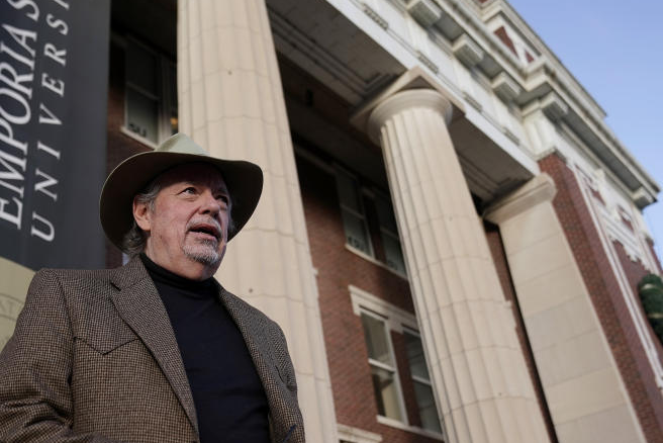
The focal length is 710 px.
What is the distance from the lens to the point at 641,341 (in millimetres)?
16198

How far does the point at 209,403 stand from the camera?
1958 mm

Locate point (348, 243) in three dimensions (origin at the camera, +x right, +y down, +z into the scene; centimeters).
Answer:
(35, 47, 1519)

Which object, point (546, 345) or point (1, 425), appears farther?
point (546, 345)

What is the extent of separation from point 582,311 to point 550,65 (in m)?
6.24

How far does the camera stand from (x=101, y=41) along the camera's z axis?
7.95m

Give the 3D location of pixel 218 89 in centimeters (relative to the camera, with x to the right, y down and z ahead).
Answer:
(-120, -139, 748)

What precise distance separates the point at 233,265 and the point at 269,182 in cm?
115

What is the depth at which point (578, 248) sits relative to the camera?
16.6m

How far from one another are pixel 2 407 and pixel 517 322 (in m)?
16.0

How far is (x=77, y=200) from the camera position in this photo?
6.40 meters

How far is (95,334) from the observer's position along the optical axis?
194 cm

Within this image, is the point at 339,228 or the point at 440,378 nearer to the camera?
the point at 440,378

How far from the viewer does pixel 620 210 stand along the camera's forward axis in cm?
2134

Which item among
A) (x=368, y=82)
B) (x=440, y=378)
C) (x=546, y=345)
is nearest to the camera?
(x=440, y=378)

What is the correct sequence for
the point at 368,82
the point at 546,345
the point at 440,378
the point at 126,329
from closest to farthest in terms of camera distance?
the point at 126,329 < the point at 440,378 < the point at 368,82 < the point at 546,345

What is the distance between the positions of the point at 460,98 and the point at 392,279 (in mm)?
4135

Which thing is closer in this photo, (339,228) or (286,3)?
(286,3)

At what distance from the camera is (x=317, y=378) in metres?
6.01

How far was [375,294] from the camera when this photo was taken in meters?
15.0

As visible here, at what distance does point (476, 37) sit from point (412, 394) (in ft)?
26.1

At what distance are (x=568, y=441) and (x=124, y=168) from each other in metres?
14.1

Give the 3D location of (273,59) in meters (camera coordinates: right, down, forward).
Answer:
(-0.69, -1.90, 8.34)
